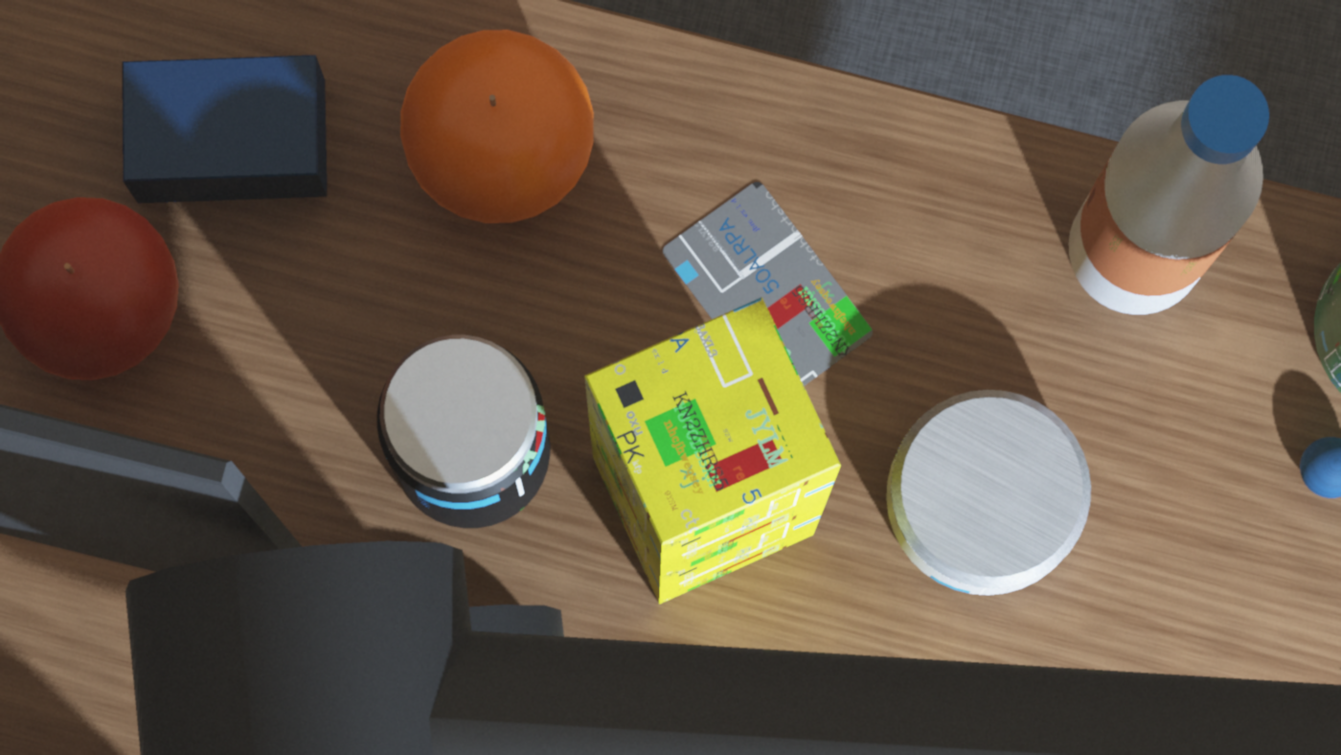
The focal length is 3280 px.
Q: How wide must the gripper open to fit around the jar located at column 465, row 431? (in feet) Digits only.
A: 0.2
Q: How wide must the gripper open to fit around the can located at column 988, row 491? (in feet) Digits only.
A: 0.3
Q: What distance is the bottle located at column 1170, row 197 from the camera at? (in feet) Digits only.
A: 4.2
